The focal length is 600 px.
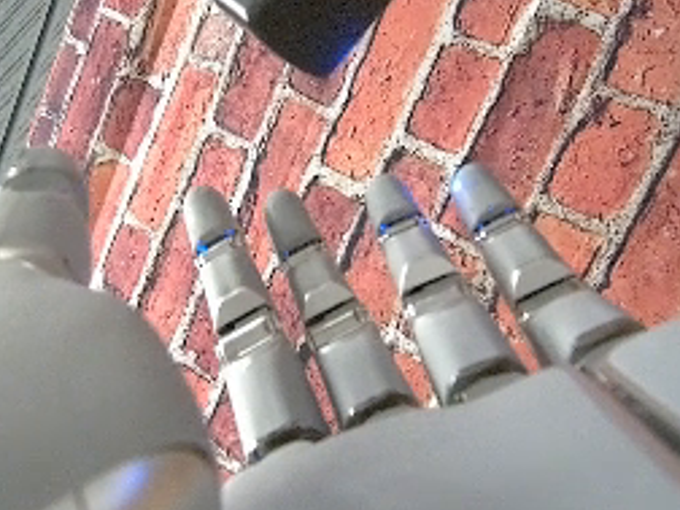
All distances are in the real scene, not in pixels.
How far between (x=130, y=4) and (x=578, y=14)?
0.474m

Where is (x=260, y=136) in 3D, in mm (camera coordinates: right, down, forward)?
(-87, -114, 624)

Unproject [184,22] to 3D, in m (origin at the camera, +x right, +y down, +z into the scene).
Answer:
(-0.180, -0.243, 0.672)

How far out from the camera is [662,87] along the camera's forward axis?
19.80 inches

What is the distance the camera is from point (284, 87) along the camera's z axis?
0.619 metres

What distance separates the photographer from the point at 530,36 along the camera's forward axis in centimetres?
53.8

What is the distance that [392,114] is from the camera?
57.7 centimetres

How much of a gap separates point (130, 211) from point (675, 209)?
1.755 feet

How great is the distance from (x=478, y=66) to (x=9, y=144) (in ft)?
4.260

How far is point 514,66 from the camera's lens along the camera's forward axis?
1.776ft

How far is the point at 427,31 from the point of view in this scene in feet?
1.872

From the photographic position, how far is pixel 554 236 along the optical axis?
523 mm

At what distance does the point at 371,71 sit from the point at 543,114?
0.162m

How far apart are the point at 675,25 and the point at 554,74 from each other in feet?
0.294

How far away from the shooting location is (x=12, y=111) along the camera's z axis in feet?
4.589

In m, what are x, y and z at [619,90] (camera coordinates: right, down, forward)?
(0.221, -0.122, 0.514)

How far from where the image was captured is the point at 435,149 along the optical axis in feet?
1.839
